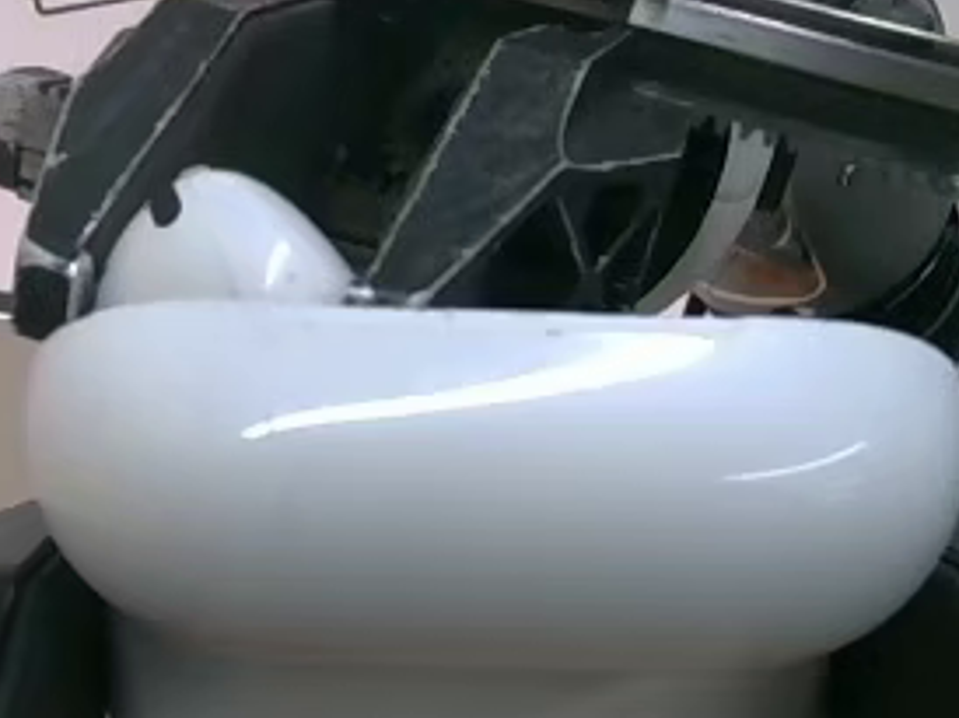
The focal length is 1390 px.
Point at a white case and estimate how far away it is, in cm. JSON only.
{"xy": [502, 572], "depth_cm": 7.5}
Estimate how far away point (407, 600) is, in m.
0.076
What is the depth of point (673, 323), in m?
0.079
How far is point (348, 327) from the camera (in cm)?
7.9
